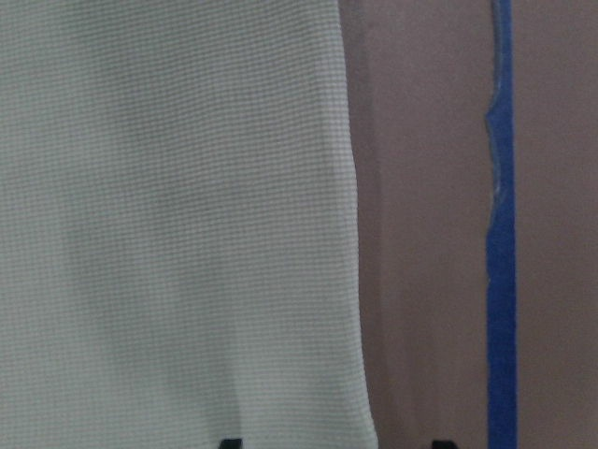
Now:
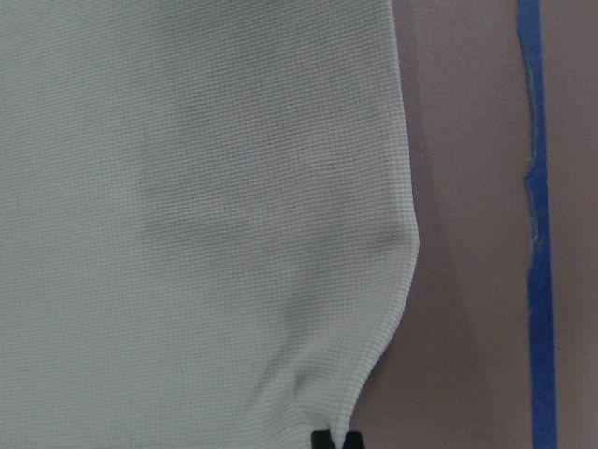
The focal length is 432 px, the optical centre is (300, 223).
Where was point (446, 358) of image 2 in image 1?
[386, 340]
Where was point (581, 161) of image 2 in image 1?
[553, 97]
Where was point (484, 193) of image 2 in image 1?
[437, 133]
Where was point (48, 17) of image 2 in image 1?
out of view
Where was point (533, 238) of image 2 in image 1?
[494, 191]
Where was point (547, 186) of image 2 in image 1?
[512, 127]
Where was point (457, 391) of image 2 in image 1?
[399, 380]
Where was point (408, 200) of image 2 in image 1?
[343, 139]
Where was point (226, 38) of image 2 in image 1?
out of view
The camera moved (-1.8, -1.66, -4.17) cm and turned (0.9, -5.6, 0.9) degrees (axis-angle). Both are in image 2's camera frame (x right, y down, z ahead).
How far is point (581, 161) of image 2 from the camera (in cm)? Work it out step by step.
Same point in image 1: (553, 97)
Lens distortion: small
Corrected for the turn = (553, 97) rotated by (-0.9, 5.6, -0.9) degrees = (610, 92)
Shift in y = 92 - 161 = -69 px
Pixels from centre = 92 - 223 = -131 px
Depth = (focal length * move down - pixels from centre * move ahead) / shift = (432 * (-1.66) - (-131) * (-4.17)) / (-69) = (-717.12 - 546.27) / (-69) = -1263.39 / (-69) = 18.3 cm
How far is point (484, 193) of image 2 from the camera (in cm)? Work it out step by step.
Same point in image 1: (437, 133)
Lens distortion: small
Corrected for the turn = (437, 133) rotated by (-0.9, 5.6, -0.9) degrees = (483, 134)
Shift in y = 134 - 193 = -59 px
Pixels from centre = 134 - 223 = -89 px
Depth = (focal length * move down - pixels from centre * move ahead) / shift = (432 * (-1.66) - (-89) * (-4.17)) / (-59) = (-717.12 - 371.13) / (-59) = -1088.25 / (-59) = 18.4 cm
